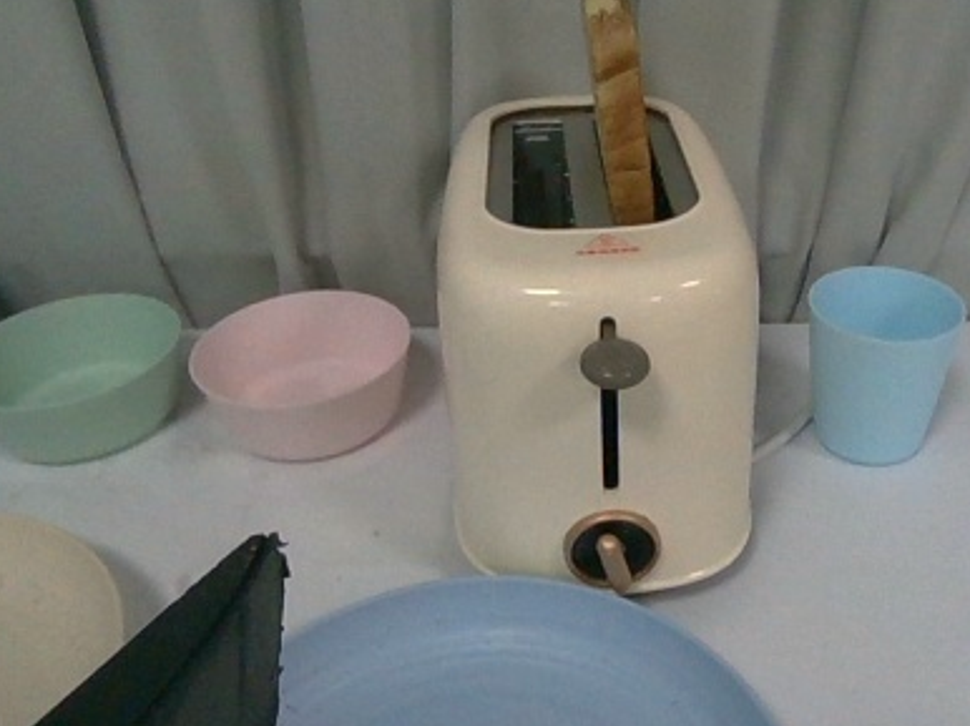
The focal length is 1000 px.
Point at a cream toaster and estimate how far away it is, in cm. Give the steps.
Position in the image: (601, 340)
Edge pixels: (443, 345), (755, 345)
Apparent size = 755 − 443 = 312 px
Actual size ≈ 12.0 cm
Depth = focal length × actual size / apparent size = 1000 × 12.0 / 312 = 38.5 cm
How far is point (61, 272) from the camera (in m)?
0.604
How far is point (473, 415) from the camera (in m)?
0.390
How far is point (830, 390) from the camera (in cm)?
50.6
